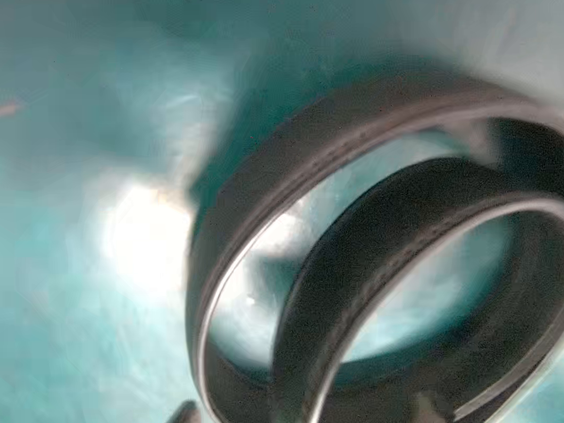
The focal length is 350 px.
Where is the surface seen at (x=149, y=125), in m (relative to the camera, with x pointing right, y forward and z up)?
(-0.038, 0.104, 0.023)

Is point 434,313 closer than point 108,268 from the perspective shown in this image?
No

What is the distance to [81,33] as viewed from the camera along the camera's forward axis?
90mm

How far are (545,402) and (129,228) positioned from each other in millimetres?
358

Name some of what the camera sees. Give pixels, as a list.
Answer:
- loose belt (260, 177)

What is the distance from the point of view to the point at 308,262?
131mm

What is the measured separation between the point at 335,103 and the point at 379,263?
0.047 meters

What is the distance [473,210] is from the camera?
4.05 inches

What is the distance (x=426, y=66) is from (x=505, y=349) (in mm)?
146

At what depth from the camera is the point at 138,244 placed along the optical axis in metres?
0.122

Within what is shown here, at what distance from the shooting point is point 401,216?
110mm

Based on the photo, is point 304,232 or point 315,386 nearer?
point 315,386

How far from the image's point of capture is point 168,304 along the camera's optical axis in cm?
13.9

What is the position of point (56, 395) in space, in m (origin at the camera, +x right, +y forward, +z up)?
(-0.095, 0.150, -0.073)

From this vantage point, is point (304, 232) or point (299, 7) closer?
point (299, 7)

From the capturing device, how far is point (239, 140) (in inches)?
4.41

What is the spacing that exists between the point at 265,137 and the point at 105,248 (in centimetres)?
6.4

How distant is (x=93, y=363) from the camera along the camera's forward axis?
145 mm
